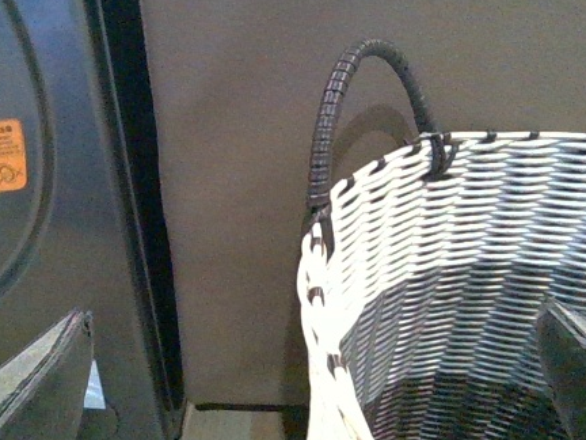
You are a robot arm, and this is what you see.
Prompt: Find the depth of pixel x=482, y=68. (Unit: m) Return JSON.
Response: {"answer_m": 0.381}

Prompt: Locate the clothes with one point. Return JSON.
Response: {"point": null}

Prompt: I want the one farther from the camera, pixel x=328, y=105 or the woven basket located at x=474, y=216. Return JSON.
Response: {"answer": "woven basket located at x=474, y=216"}

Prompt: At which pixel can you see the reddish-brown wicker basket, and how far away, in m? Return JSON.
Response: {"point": null, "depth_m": null}

